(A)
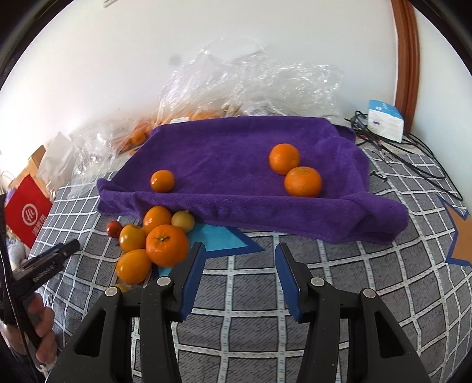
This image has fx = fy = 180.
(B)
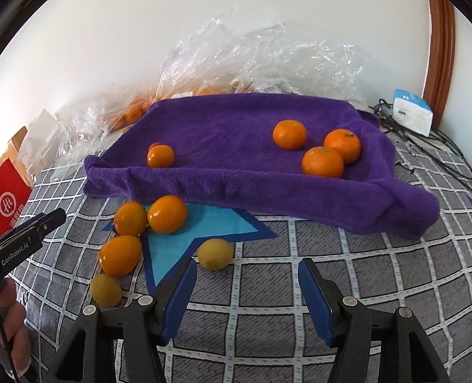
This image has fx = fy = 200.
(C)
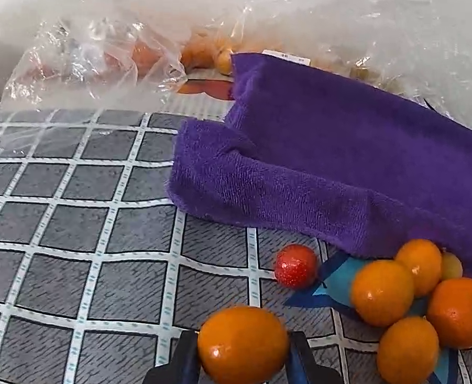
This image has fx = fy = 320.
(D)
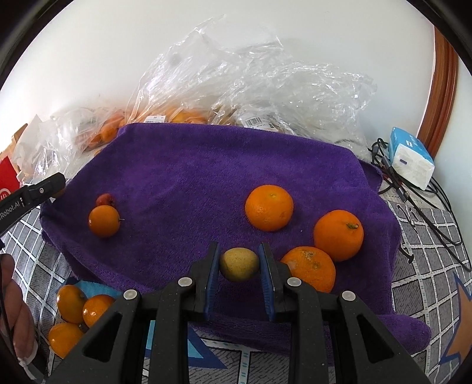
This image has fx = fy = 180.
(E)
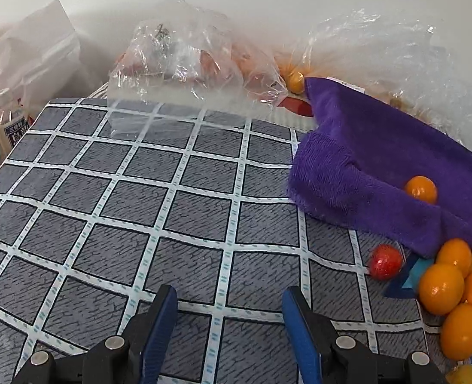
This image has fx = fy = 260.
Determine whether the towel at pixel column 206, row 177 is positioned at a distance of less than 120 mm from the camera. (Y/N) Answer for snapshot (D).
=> N
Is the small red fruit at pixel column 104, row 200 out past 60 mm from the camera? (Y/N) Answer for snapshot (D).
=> Y
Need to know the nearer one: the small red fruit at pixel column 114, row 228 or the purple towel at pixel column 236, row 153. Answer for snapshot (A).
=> small red fruit
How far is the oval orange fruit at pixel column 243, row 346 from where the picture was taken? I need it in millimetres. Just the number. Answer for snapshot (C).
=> 91
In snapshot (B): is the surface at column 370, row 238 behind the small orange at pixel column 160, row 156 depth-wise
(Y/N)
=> N
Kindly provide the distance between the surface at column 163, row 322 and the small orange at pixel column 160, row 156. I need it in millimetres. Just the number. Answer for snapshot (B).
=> 187
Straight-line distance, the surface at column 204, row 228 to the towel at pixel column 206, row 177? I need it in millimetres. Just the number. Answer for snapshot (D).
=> 68
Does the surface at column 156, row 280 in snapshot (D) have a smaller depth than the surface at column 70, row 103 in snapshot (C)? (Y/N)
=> Y
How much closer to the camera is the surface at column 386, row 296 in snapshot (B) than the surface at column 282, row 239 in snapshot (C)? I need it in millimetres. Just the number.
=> 81
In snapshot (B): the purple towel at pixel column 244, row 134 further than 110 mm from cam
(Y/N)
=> Y
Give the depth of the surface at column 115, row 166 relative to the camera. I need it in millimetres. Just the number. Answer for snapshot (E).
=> 182
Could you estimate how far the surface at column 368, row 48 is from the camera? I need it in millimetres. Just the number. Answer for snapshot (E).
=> 335
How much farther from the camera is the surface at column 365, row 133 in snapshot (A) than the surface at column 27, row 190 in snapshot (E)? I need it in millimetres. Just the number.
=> 140
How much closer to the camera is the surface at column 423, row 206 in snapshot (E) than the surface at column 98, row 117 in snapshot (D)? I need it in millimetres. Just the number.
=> 108
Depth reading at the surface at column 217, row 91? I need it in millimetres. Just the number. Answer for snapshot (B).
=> 364
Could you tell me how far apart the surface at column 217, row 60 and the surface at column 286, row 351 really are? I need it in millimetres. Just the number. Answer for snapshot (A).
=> 453
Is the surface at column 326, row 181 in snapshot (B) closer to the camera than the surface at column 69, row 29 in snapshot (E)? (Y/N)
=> Y
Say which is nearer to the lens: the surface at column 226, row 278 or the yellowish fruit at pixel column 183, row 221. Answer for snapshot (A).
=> surface at column 226, row 278
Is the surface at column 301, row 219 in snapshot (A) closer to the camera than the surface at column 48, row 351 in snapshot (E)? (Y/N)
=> N
